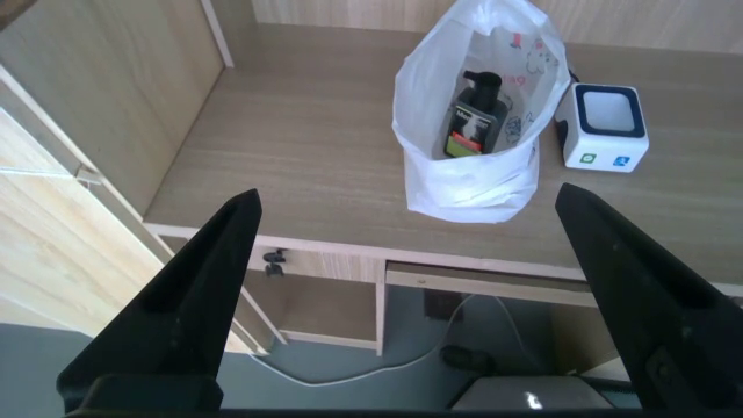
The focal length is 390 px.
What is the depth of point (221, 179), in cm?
53.5
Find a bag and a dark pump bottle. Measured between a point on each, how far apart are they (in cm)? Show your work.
Bag: pixel (493, 35), depth ≈ 62.0 cm
Dark pump bottle: pixel (481, 110), depth ≈ 46.9 cm
Offset across the image ≈ 17.6 cm
Depth offset = 62.0 - 46.9 = 15.1 cm
Distance = √(offset across the image² + depth offset²) = √(17.6² + 15.1²) = 23.2 cm
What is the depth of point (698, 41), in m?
0.68
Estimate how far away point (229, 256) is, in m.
0.11
